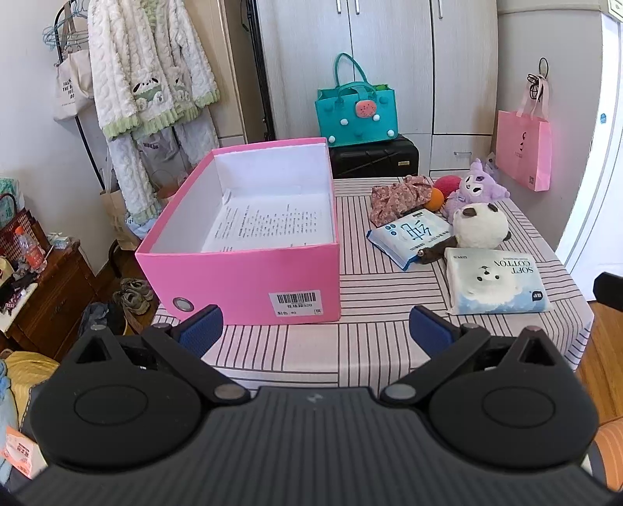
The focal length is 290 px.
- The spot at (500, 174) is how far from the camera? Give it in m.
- 1.142 meters
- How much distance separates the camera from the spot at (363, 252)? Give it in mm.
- 400 millimeters
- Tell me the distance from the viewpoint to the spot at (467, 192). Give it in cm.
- 40.2 centimeters
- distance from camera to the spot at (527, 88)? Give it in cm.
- 77.4 centimeters
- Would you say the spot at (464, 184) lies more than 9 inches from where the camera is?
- yep
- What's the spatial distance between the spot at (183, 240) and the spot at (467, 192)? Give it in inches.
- 16.6 inches
